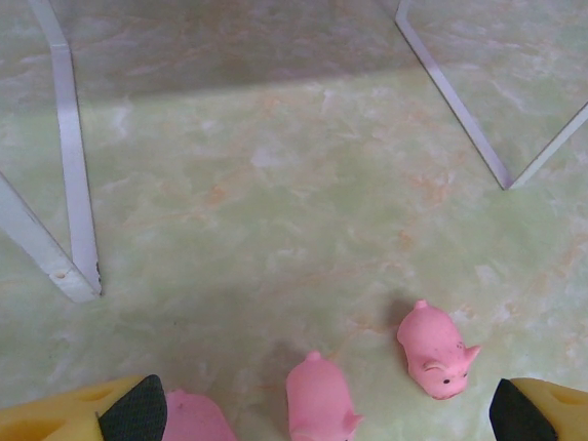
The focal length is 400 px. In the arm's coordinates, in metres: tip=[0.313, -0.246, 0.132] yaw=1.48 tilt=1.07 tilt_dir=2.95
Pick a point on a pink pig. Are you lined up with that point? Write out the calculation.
Pink pig: at (323, 421)
Going straight down, the gripper lands at: (288, 426)
Offset right in the picture: about 0.014 m
Offset up in the picture: about 0.001 m
Picture right, in the arm's axes = (cos(yaw), sin(yaw)) = (cos(1.48), sin(1.48)) = (0.091, 0.996)
Picture up, in the arm's axes = (-sin(yaw), cos(yaw)) = (-0.996, 0.091)
Move = offset right * picture right + offset up * picture up = 0.014 * (0.091, 0.996) + 0.001 * (-0.996, 0.091) = (0.000, 0.014) m
Target = tip + move = (0.313, -0.246) + (0.000, 0.014) = (0.313, -0.232) m
Length of the move = sqrt(0.000^2 + 0.014^2) = 0.014 m
Lined up (within 0.02 m)? 0.014 < 0.02, so yes
